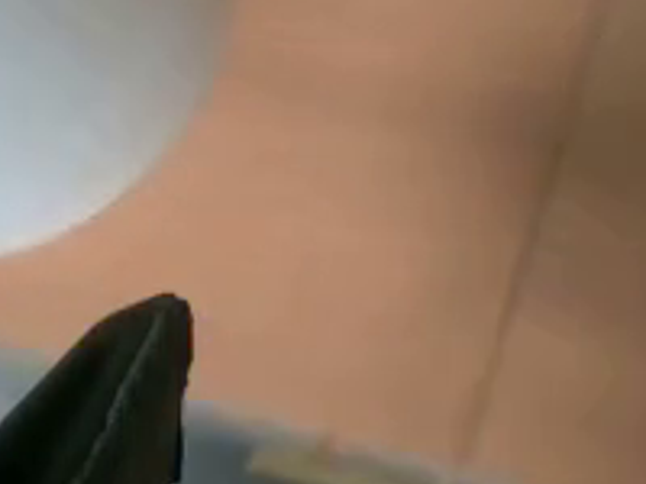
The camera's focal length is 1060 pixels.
Between the point at (150, 124) and the point at (489, 463), the one lying at greater depth is the point at (150, 124).
Between the point at (466, 240) and the point at (234, 20), the one lying at greater depth is the point at (234, 20).
The distance between the lens and the point at (563, 101) is 33.3 cm.
Judging by eye, the point at (473, 250) is 32.5 cm from the camera.
The camera sees the point at (276, 340) at a depth of 33.5 cm.
